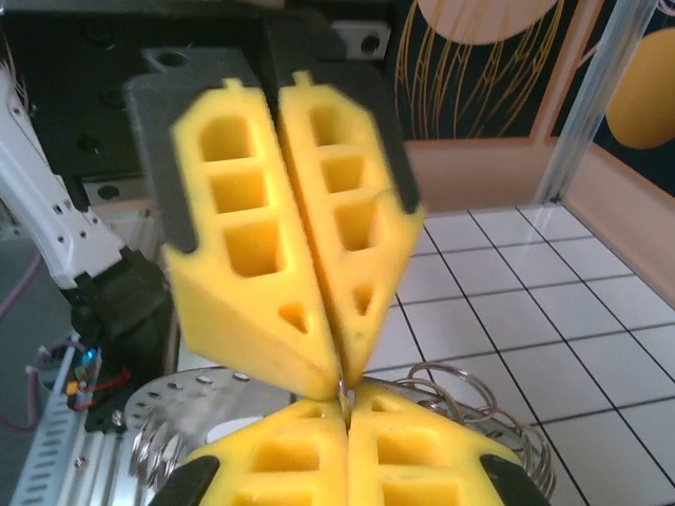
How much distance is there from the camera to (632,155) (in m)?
0.702

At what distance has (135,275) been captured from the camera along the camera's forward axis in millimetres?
424

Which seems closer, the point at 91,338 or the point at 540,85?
the point at 91,338

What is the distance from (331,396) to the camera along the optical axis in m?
0.081

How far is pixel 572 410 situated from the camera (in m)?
0.478

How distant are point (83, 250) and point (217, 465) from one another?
396 mm

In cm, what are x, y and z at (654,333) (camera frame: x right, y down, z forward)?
(44.1, 10.6, 57.3)

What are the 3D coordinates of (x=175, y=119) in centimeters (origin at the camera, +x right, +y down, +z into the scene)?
(-3.1, -2.7, 8.0)

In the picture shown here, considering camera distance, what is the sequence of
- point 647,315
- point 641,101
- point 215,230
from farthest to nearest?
point 641,101 → point 647,315 → point 215,230

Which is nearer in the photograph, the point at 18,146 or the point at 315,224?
the point at 315,224

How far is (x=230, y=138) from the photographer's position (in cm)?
8.7

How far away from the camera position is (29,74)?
0.292ft

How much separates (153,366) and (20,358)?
16.8cm

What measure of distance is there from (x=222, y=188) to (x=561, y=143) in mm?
886

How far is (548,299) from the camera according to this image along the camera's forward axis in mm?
614

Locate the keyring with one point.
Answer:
(456, 383)

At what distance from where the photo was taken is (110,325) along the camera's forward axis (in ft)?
1.322

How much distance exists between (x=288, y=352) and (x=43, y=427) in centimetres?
49.4
